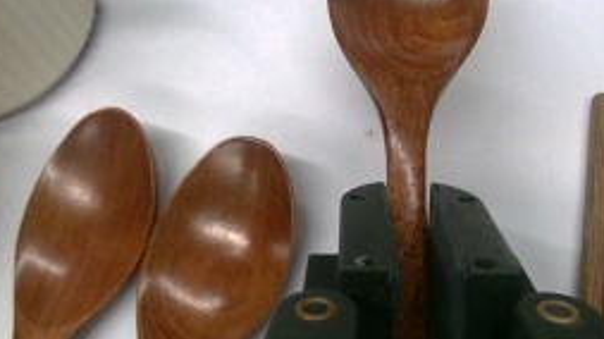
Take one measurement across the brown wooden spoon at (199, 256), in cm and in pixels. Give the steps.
Physical size ≈ 4.1 cm
Edge pixels: (148, 246), (284, 273)
Size in the image = √((284 - 148)² + (273 - 246)²) = 139 px
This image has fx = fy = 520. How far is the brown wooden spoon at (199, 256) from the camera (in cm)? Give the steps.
Depth = focal length · physical size / size in the image = 520 · 4.1 / 139 = 15.3 cm
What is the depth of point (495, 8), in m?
0.189
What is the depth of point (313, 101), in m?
0.178
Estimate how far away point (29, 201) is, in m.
0.156
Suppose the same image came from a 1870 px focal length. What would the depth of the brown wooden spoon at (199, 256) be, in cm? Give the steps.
Depth = focal length · physical size / size in the image = 1870 · 4.1 / 139 = 55.2 cm
